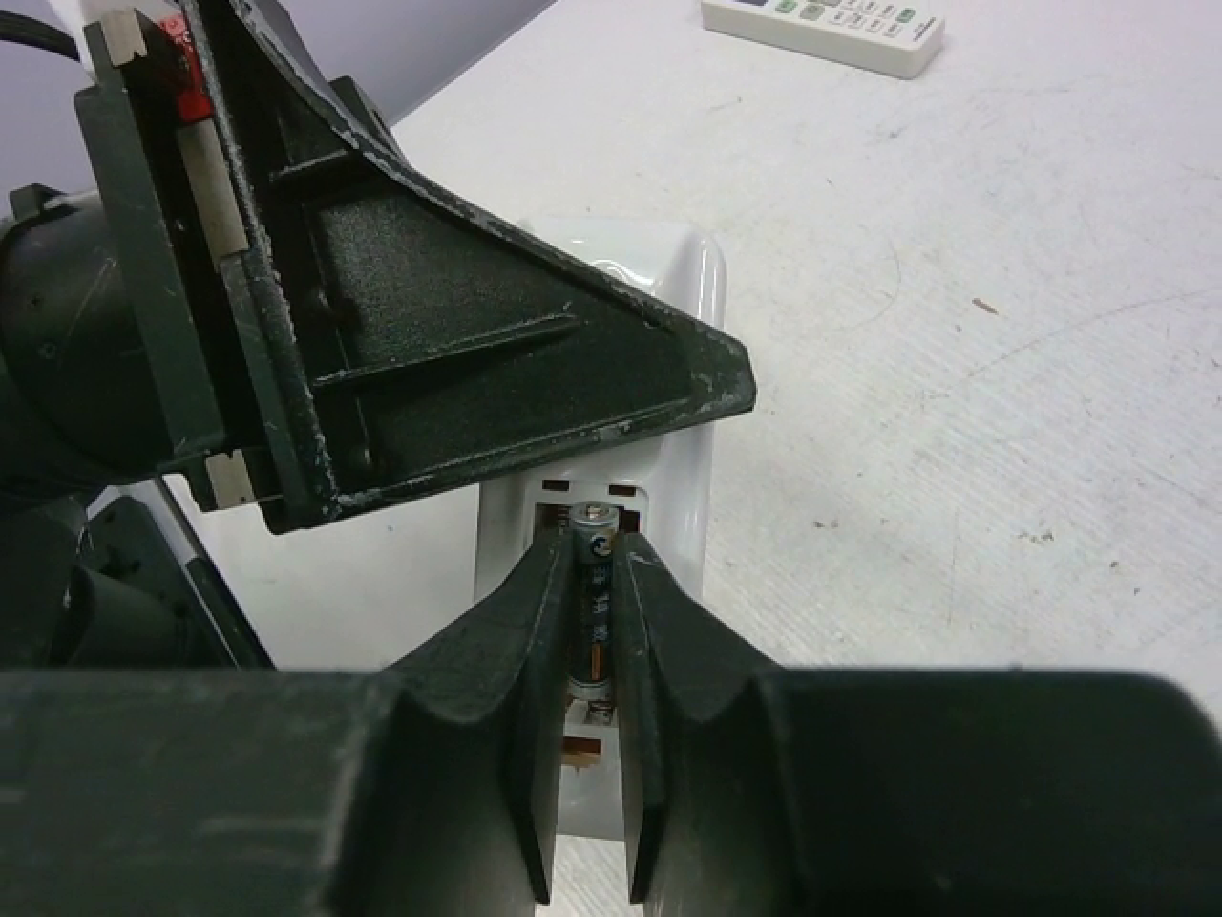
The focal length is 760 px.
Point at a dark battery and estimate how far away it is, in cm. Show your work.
Location: (592, 520)
Edges: (593, 503), (593, 711)
Apparent size = 711 − 503 = 208 px
True size ≈ 3.9 cm
Depth = focal length × true size ÷ apparent size = 760 × 3.9 ÷ 208 = 14.2 cm
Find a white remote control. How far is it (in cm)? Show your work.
Location: (892, 39)
Edges: (749, 39), (942, 39)
Apparent size = 942 − 749 = 193 px
True size ≈ 11.4 cm
Depth = focal length × true size ÷ apparent size = 760 × 11.4 ÷ 193 = 44.9 cm
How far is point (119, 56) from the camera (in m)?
0.126
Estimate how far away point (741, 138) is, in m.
0.429
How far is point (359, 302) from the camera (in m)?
0.138
